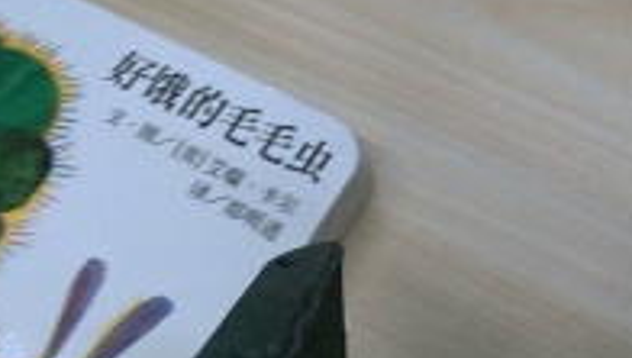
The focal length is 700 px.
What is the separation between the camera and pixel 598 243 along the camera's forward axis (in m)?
0.121

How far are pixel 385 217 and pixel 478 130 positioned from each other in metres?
0.026

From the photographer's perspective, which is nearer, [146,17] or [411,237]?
[411,237]

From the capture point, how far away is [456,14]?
0.154 metres

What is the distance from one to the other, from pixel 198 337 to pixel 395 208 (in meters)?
0.043

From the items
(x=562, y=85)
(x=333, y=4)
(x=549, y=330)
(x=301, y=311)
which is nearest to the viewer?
(x=301, y=311)

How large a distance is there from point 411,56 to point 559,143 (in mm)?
38

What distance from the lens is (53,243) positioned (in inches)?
5.44

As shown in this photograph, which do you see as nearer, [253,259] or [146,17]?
[253,259]

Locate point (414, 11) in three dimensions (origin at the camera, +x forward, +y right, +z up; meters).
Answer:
(0.158, 0.022, 0.037)

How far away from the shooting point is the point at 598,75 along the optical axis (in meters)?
0.137

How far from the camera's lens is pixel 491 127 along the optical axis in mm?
139

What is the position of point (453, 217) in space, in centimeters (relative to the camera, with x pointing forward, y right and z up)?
(13.2, 2.6, -0.7)

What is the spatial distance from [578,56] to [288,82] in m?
0.062

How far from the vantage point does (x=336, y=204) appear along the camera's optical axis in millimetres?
129

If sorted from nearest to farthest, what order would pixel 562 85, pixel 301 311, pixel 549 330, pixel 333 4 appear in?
1. pixel 301 311
2. pixel 549 330
3. pixel 562 85
4. pixel 333 4

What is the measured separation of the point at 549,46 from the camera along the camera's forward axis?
144 mm

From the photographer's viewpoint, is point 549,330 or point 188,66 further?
point 188,66

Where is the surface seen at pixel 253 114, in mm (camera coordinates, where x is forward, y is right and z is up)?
(140, -11, 12)

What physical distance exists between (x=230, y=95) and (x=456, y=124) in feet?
0.146

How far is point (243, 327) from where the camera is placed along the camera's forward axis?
0.077 meters

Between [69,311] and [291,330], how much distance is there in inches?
2.68

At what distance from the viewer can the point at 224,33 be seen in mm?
170
